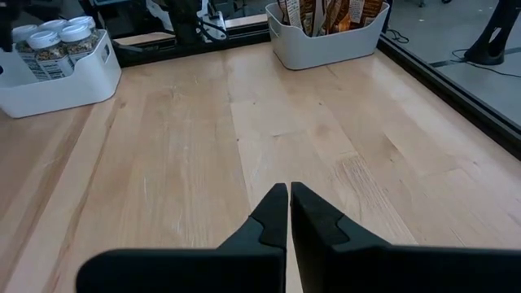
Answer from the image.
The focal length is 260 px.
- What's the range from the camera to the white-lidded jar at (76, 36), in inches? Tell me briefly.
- Around 16.4 in.
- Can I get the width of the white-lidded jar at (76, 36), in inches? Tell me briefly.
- That'd be about 1.8 in.
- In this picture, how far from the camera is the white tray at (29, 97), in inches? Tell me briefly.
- Maybe 16.3 in.
